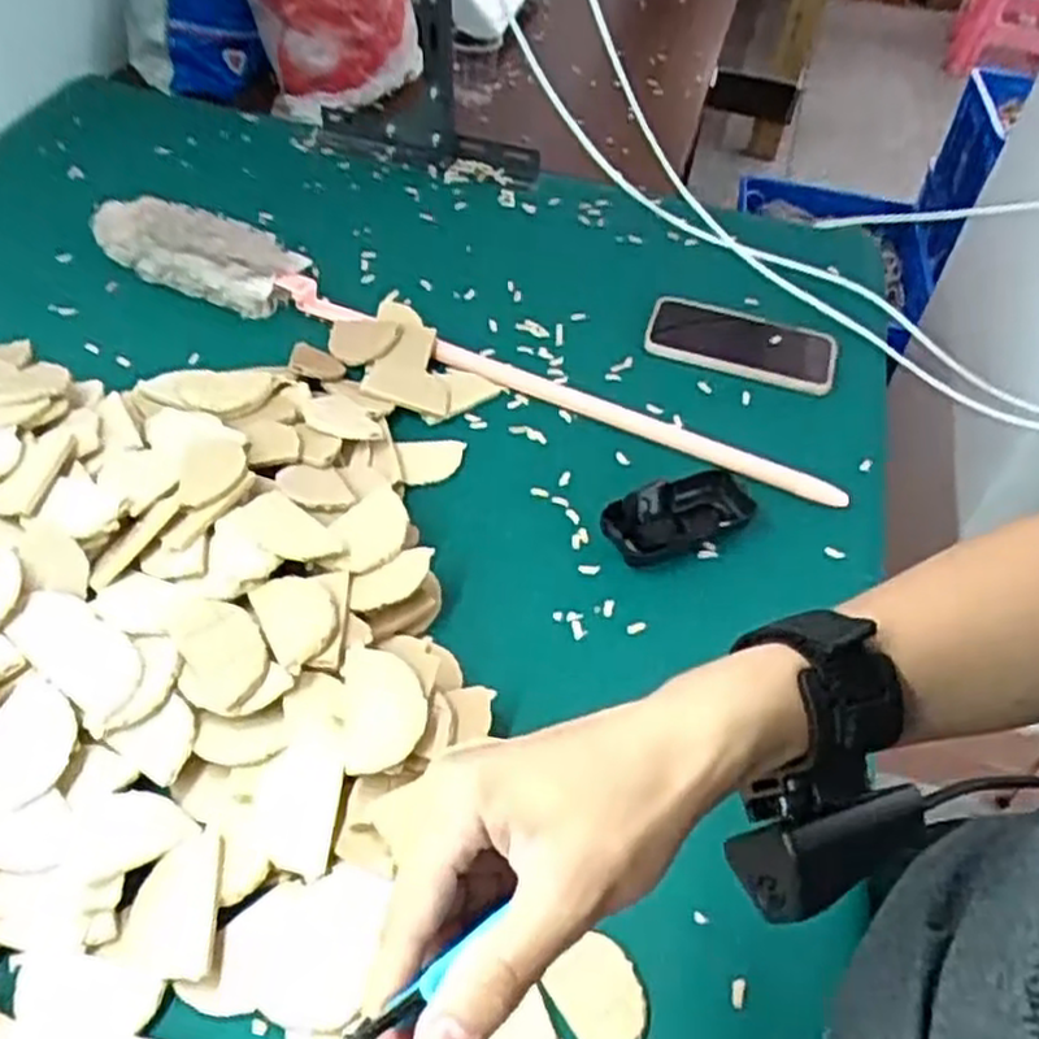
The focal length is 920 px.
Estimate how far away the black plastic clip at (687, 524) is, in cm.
66.2
